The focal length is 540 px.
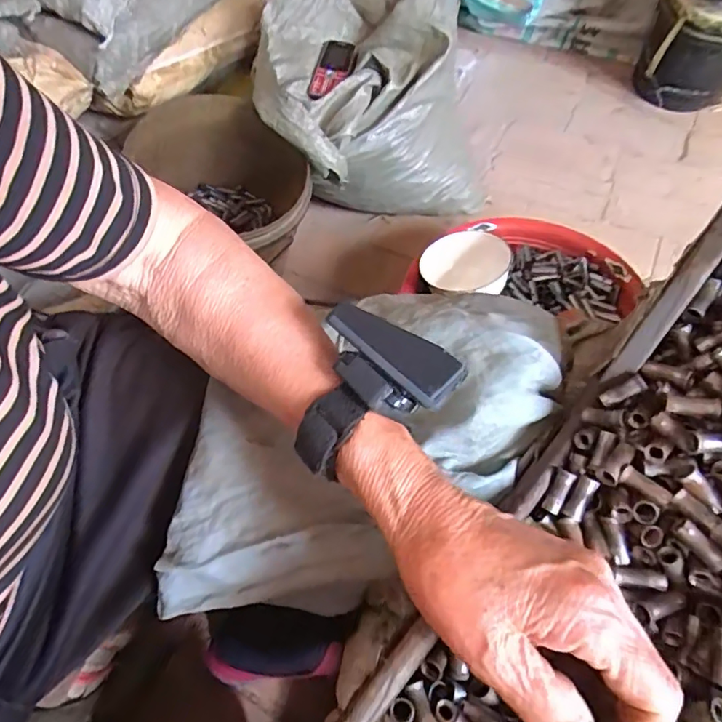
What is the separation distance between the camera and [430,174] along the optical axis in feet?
3.188

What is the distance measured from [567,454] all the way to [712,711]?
0.128m

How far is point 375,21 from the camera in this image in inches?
33.28

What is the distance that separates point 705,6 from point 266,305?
1.213 metres

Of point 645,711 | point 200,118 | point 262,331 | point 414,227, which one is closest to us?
point 645,711

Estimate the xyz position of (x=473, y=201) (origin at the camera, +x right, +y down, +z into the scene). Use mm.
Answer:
(220, -313, 1063)

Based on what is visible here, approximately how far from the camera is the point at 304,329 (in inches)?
11.62

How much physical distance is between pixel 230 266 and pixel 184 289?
0.029 m

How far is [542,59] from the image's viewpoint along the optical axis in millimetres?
1360

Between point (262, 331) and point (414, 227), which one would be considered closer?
point (262, 331)

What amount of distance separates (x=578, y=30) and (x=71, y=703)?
5.237 ft

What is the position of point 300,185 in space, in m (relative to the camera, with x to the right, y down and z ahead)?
(-0.102, -0.296, 0.897)

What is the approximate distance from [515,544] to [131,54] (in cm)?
86.1

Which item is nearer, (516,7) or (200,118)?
(200,118)

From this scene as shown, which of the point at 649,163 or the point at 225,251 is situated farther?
the point at 649,163

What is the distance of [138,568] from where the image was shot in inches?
14.06

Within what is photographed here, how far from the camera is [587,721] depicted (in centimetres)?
22.8

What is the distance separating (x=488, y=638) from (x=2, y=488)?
0.735 feet

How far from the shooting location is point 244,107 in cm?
80.4

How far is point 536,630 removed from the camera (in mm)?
221

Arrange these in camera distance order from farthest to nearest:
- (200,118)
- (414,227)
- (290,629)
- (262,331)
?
(414,227) → (200,118) → (290,629) → (262,331)

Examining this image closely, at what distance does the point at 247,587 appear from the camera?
1.111 ft

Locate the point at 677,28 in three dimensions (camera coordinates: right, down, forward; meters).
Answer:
(0.639, -0.674, 1.107)
